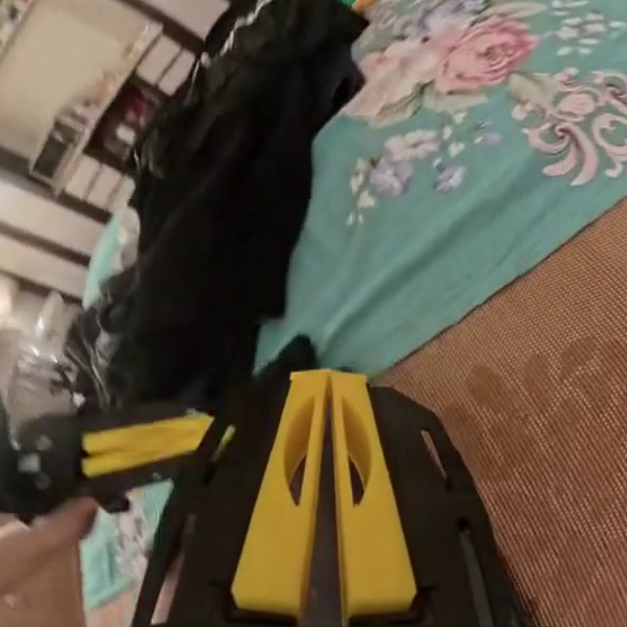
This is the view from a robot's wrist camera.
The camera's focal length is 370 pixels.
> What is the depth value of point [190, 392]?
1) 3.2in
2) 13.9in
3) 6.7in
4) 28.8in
2
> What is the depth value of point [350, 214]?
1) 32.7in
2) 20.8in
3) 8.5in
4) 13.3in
4
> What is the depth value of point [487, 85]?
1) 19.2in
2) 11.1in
2
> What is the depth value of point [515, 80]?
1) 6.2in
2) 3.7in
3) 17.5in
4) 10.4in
4
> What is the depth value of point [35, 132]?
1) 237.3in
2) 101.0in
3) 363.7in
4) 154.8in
2
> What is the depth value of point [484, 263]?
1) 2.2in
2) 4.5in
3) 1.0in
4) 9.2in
4
